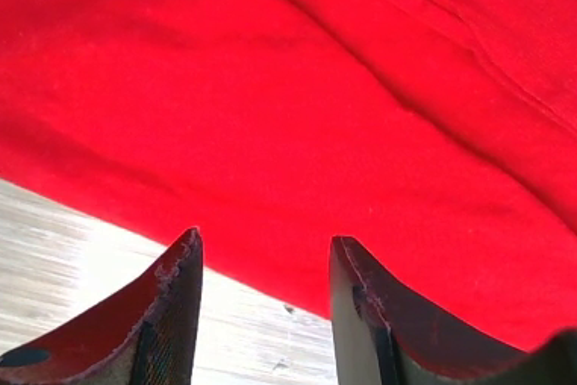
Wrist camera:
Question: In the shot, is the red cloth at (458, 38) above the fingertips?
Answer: yes

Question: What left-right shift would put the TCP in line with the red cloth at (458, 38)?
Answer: right 2.7 inches

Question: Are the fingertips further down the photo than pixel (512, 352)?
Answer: no

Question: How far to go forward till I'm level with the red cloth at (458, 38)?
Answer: approximately 3.7 inches

